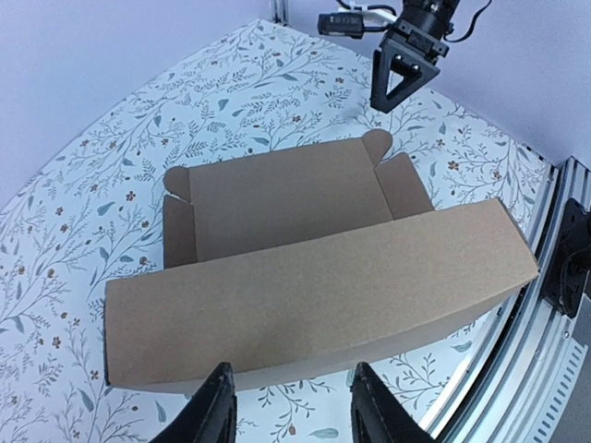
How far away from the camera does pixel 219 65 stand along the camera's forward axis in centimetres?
56.7

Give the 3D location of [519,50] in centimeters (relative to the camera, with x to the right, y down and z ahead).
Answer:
(37.7, -27.7, 37.9)

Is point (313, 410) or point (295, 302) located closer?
point (295, 302)

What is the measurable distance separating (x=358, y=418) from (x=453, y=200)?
37.9cm

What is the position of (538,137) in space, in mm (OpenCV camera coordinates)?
(463, -148, 455)

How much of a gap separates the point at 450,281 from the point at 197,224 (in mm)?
315

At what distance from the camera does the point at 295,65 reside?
549 millimetres

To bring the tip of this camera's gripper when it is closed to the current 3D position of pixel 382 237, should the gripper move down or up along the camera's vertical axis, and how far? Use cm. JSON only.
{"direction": "up", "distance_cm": 4.1}

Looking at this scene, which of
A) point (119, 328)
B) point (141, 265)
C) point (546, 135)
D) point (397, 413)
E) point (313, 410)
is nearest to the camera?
point (397, 413)

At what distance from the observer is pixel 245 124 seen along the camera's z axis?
476mm

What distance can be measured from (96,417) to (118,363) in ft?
0.803

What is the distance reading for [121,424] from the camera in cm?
26.9

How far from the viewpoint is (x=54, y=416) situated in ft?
0.867

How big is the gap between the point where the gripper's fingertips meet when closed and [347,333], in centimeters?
6.4

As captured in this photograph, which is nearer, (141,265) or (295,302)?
(295,302)

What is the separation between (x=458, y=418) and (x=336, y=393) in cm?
14.5

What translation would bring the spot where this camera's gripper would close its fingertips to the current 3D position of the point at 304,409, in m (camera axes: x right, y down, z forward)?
(0.011, 0.145, 0.189)

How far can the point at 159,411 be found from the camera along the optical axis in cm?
28.0

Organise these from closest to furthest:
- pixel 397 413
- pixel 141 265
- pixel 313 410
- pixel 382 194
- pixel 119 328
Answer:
1. pixel 397 413
2. pixel 119 328
3. pixel 313 410
4. pixel 141 265
5. pixel 382 194

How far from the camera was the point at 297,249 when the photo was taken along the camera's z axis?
6.83 inches

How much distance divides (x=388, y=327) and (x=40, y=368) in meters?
0.441

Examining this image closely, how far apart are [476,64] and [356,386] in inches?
22.99

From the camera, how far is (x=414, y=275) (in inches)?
6.40

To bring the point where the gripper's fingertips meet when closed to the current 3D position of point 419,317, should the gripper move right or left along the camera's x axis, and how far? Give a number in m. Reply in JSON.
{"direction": "right", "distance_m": 0.066}

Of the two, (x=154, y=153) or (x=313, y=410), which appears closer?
(x=313, y=410)

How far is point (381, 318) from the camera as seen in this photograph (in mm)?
152

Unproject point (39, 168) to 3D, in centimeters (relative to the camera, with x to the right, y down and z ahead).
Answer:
(-48.5, -9.2, 46.3)
